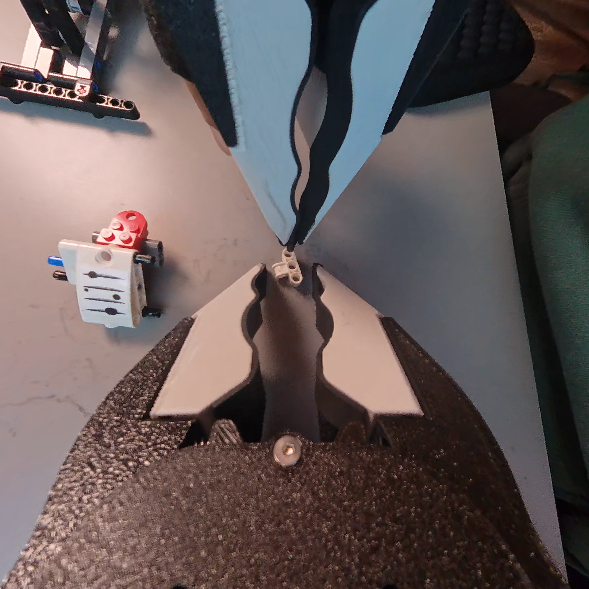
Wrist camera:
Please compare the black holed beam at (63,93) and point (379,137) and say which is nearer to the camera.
Point (379,137)
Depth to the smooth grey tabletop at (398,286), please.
166 mm
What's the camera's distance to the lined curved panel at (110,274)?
117 mm
